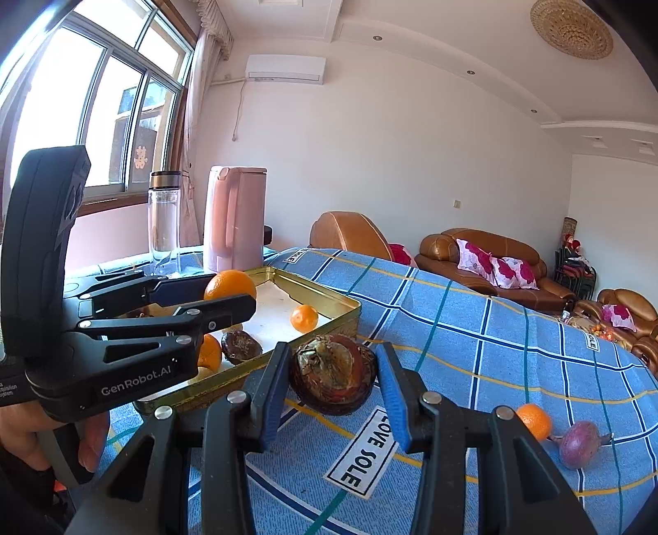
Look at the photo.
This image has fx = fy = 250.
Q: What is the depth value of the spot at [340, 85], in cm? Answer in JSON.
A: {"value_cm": 200.6}
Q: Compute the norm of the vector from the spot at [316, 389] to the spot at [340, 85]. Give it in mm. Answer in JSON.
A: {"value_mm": 2818}
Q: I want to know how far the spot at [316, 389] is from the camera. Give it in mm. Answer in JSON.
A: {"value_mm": 100}
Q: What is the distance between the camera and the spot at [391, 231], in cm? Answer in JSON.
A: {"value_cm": 262.3}
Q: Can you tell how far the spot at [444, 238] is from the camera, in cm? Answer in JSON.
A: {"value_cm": 244.2}
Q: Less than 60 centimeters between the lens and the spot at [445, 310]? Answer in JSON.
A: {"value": true}
